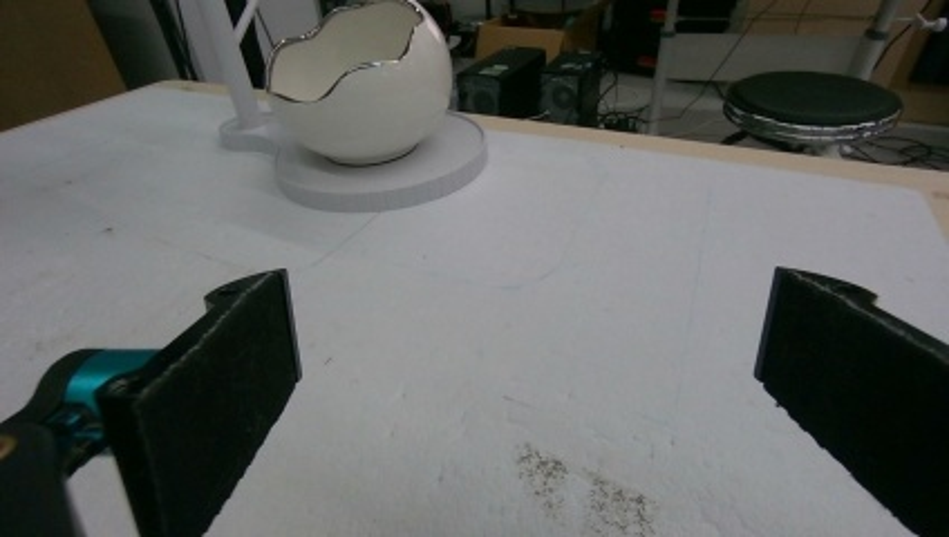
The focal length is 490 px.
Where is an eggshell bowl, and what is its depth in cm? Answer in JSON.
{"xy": [361, 72], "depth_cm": 29.2}
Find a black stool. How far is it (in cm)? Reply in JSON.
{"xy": [800, 108], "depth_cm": 94.4}
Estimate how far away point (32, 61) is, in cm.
137.6
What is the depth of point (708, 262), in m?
0.264
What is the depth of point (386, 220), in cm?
31.8
